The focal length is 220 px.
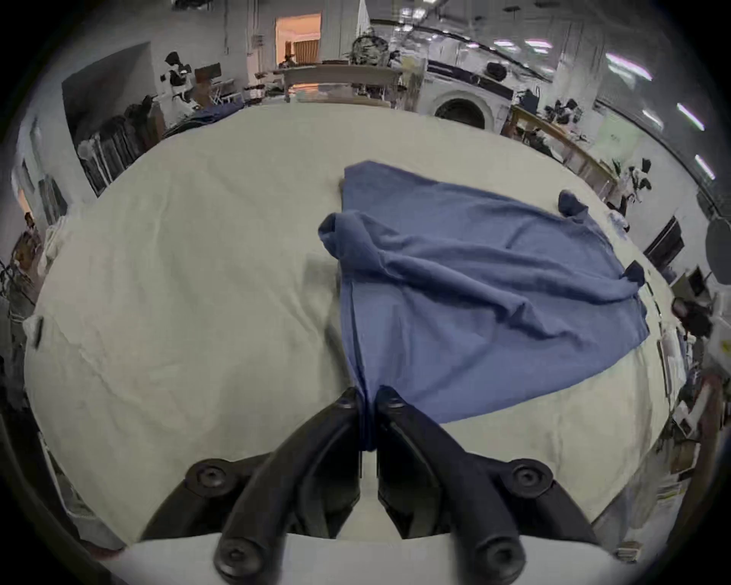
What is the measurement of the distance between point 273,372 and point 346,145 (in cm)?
38.5

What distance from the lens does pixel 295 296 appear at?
0.167 metres

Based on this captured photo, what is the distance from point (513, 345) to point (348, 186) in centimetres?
25.2

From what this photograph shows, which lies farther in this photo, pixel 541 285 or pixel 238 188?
pixel 238 188

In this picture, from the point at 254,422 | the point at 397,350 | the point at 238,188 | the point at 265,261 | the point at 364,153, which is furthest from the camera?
the point at 364,153

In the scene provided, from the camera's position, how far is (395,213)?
0.229 m

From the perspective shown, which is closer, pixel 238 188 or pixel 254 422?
pixel 254 422

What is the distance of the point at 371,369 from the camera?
0.140 meters

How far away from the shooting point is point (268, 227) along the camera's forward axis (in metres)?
0.203

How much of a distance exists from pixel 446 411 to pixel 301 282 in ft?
0.509

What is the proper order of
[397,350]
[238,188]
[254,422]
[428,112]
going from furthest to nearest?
[428,112]
[238,188]
[397,350]
[254,422]

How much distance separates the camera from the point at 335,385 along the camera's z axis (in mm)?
137

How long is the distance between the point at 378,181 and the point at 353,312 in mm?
178

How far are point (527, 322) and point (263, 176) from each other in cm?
37.4

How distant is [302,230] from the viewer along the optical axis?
0.206 meters

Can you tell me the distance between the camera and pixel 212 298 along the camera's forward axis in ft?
0.505

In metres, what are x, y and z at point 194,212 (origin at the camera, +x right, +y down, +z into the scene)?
(-0.217, -0.102, 0.207)

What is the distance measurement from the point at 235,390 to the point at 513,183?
1.852 ft

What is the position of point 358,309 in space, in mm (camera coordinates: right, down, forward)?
(-6, 13, 163)

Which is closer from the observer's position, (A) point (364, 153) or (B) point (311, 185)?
(B) point (311, 185)

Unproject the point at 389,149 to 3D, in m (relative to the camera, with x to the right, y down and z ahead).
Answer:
(0.045, -0.267, 0.347)

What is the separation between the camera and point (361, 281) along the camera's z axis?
180 millimetres

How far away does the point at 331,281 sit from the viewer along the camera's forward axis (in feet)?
0.586
